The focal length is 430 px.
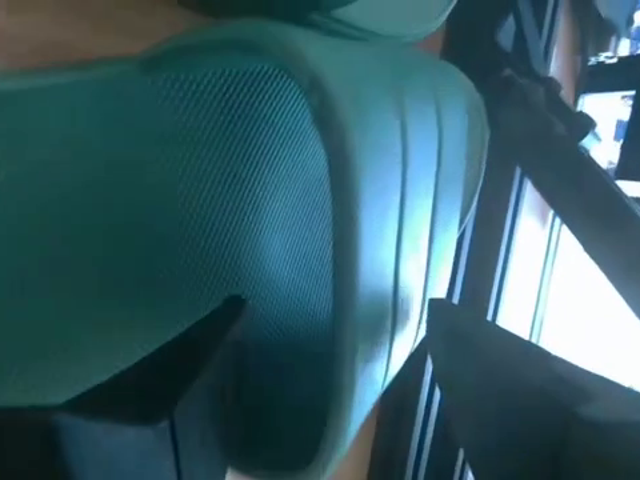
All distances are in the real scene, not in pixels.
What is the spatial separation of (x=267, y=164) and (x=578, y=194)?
0.126 meters

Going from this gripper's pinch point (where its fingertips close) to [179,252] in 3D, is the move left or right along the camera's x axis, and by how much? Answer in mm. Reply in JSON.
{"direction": "left", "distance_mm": 40}

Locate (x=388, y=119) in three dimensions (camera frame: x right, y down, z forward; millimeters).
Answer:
(15, -27, 96)

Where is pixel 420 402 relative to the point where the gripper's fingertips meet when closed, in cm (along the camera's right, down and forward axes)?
(4.5, 6.5, 11.4)

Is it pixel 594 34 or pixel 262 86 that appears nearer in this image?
pixel 262 86

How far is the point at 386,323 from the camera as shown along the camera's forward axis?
0.345 feet

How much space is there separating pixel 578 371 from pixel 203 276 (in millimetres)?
78

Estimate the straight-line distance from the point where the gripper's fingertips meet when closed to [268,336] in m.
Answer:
0.021

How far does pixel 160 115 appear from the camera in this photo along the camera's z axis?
0.094m

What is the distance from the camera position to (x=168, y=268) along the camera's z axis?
102 mm

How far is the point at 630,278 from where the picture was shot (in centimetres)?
15.1

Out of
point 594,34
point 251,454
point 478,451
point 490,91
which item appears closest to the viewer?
point 478,451

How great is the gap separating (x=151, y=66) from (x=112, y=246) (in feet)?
0.134

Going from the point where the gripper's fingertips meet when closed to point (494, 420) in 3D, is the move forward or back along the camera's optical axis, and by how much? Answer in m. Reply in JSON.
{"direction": "back", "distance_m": 0.038}

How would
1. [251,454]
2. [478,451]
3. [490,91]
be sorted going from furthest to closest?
[490,91], [251,454], [478,451]

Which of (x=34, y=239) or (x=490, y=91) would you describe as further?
(x=490, y=91)

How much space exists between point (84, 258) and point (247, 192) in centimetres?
4.0

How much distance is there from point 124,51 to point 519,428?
0.116 metres

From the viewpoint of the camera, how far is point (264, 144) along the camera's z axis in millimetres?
103

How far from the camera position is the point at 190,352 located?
7.0 cm

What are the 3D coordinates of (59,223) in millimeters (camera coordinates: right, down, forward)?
(-56, -4, 91)

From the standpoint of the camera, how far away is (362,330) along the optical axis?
9.5 centimetres

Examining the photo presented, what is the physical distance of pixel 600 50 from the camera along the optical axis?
1.046 ft

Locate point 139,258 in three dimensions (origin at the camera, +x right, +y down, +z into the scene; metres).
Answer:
(-0.042, 0.004, 0.099)

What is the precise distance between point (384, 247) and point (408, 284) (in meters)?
0.019

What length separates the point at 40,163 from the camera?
8.7 cm
